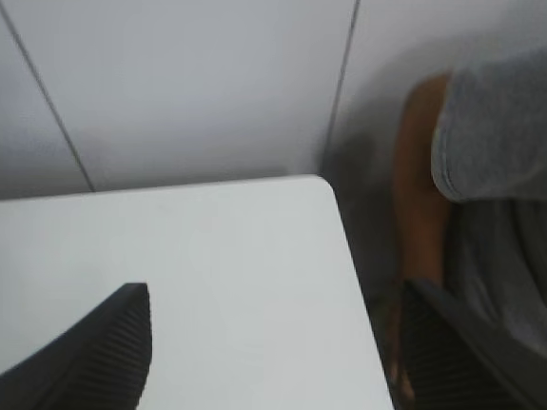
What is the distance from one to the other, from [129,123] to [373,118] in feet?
1.107

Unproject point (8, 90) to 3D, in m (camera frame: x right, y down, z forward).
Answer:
(-0.309, -0.133, 0.565)

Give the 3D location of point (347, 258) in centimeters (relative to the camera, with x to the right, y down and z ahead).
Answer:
(10.0, 7.2, 66.0)

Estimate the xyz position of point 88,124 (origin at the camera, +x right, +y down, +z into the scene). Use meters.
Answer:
(-0.236, -0.104, 0.622)

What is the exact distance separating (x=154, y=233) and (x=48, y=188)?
0.180 metres

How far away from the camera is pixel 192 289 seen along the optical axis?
0.608 metres

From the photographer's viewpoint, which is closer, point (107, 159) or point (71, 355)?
point (71, 355)

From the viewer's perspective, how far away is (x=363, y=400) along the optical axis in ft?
1.795

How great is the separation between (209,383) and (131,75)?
0.364 metres

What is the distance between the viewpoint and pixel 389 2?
1.805 ft

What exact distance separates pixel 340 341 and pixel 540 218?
0.889ft

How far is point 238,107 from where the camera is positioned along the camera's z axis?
64.0 centimetres

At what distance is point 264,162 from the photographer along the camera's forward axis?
28.88 inches

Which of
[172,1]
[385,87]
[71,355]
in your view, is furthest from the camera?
[385,87]

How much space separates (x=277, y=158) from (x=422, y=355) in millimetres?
632

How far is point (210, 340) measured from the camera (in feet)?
1.876

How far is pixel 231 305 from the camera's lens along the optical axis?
1.969 ft

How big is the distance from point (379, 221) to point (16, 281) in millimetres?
603

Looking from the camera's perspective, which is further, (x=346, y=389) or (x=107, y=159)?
(x=107, y=159)

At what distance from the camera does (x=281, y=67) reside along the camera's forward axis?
23.57 inches

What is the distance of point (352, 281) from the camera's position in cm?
63.9

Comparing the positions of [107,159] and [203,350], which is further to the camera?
[107,159]

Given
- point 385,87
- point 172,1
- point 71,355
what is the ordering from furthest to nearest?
point 385,87 > point 172,1 > point 71,355
